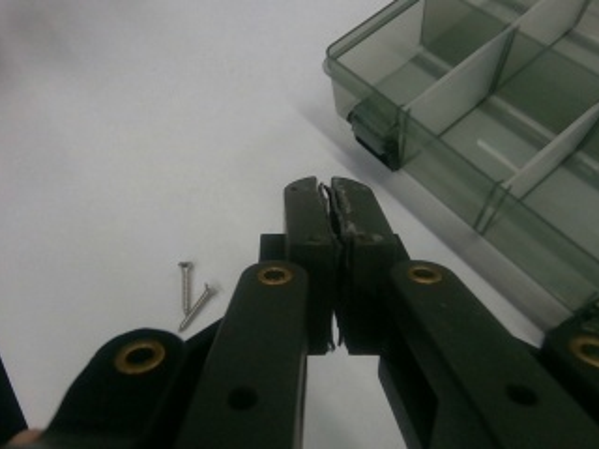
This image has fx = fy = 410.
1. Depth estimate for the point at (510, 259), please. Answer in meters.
Roughly 0.169 m.
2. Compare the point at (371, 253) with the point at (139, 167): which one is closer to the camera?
The point at (371, 253).
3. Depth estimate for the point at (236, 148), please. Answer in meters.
Roughly 0.218 m.
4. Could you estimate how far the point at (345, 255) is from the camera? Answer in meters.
Roughly 0.085 m.
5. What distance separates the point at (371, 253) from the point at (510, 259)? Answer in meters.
Roughly 0.114 m.
